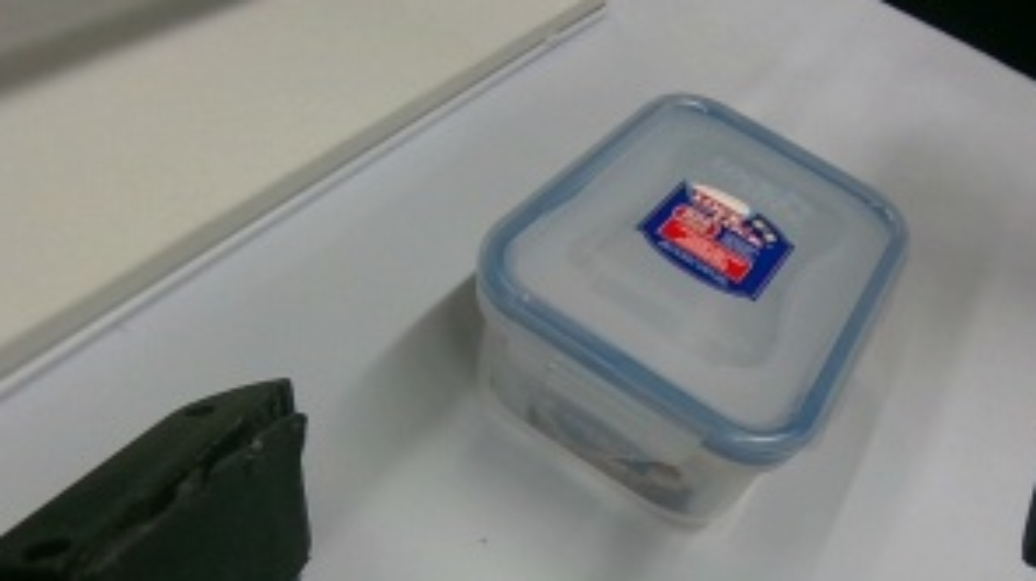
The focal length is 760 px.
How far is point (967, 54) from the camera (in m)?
0.45
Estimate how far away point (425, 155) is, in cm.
27.6
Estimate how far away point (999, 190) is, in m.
0.37
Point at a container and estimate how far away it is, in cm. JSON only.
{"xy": [694, 299], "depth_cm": 18.9}
